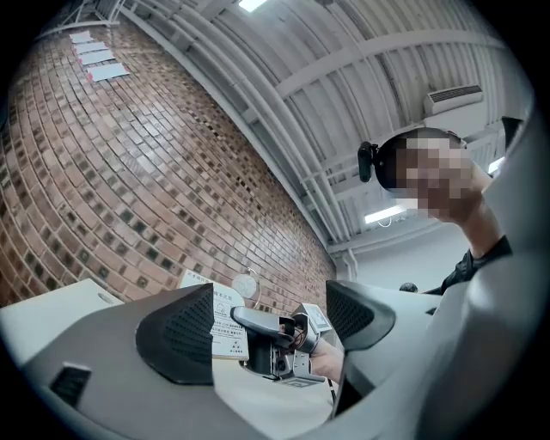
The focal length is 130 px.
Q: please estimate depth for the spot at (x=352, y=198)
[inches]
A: 89.9 inches
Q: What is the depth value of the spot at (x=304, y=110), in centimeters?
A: 145.6 centimeters
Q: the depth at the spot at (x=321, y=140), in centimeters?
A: 169.9 centimeters
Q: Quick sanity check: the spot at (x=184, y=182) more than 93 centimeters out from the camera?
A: nope
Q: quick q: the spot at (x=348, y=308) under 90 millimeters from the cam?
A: yep
